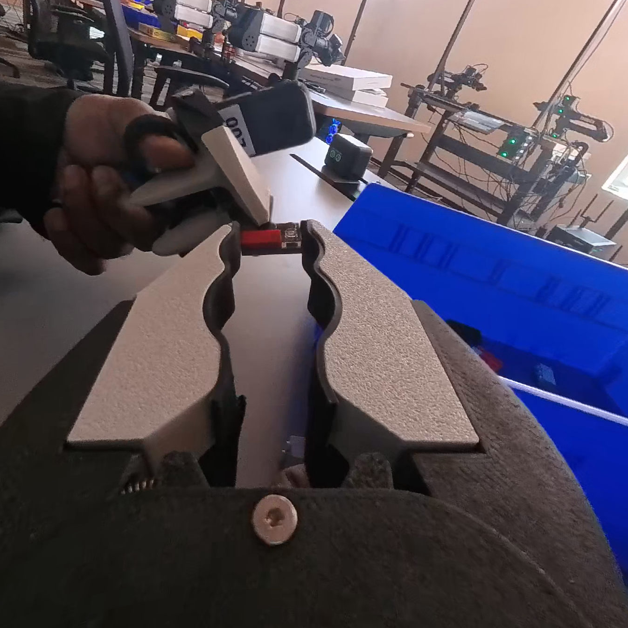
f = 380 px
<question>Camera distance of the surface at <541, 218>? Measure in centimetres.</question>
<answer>The depth is 308.8 centimetres.</answer>
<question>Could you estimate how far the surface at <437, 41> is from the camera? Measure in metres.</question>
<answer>3.615 metres or so.</answer>
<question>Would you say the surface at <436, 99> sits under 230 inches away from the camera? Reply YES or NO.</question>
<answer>YES</answer>
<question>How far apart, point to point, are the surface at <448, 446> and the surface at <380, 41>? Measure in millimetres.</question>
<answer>Approximately 5065 millimetres.</answer>
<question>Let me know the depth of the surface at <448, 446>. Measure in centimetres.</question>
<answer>The camera is 7.1 centimetres from the surface at <448, 446>.</answer>
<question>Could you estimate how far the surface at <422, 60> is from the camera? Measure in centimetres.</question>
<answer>Maybe 376.2 centimetres.</answer>
